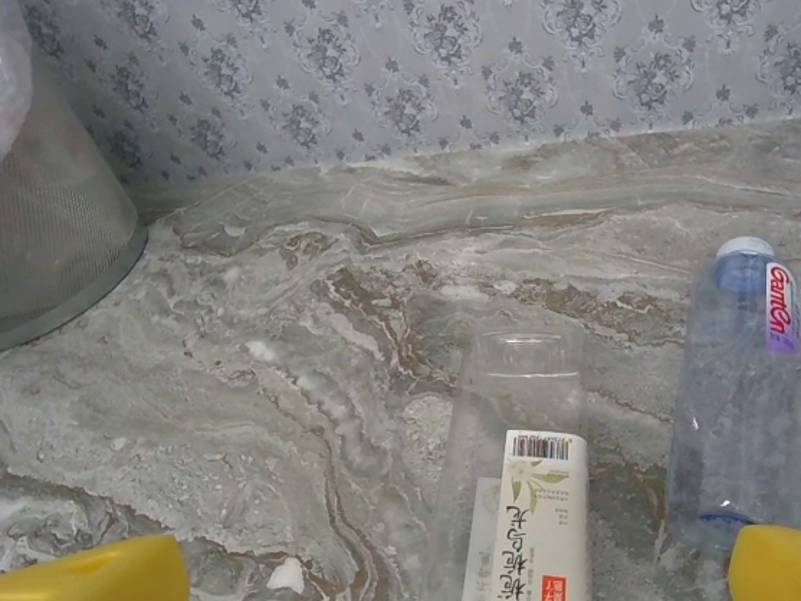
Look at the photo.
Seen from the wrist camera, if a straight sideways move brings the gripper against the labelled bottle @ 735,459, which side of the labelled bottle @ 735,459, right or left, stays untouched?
Right
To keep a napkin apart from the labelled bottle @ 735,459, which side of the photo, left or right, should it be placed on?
Left
